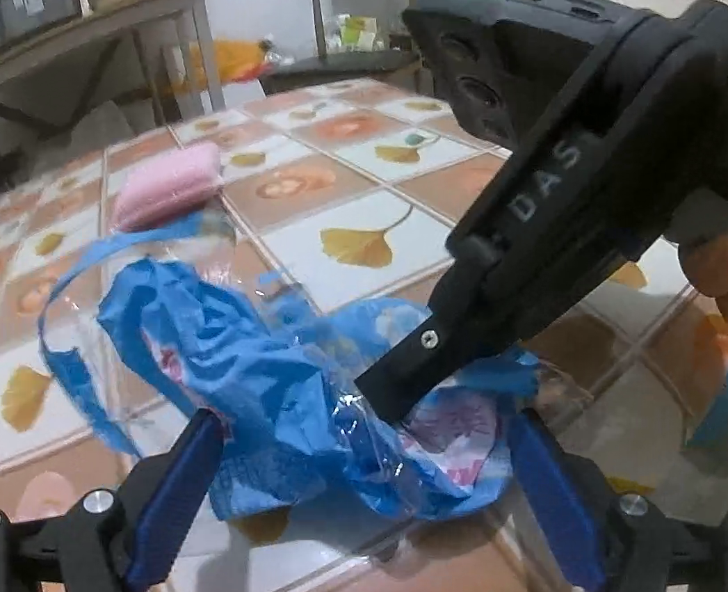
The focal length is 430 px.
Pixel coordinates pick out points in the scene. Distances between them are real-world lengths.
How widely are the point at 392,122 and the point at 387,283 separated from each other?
0.837ft

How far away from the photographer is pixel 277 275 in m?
0.221

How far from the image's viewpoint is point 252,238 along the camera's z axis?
254mm

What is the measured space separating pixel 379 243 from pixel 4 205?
0.572 metres

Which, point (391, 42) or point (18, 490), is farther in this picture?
point (391, 42)

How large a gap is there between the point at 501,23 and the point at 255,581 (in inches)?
6.65

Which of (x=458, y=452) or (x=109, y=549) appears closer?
(x=109, y=549)

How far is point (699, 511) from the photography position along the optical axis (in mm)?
101

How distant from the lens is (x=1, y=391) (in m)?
0.166

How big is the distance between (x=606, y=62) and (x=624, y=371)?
0.127 meters

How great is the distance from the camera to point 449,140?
343 mm

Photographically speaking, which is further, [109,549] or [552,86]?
[552,86]

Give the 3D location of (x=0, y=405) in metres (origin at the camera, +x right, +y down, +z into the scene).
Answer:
(-0.191, 0.057, 0.158)

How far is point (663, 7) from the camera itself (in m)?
0.884

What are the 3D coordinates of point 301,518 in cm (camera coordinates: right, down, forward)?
(-2.0, 7.0, 12.0)

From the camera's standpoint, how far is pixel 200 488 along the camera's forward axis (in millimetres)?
94

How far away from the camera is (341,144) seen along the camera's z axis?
364mm

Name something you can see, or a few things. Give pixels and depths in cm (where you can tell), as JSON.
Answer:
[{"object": "cluttered side table", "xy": [34, 55], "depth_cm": 60.7}, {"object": "tiled table", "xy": [361, 250], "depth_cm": 23.1}, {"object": "crumpled blue plastic wrapper", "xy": [256, 368], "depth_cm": 10.8}, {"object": "torn blue strip", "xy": [83, 382]}, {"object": "pink pack", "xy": [170, 184], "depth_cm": 27.3}]
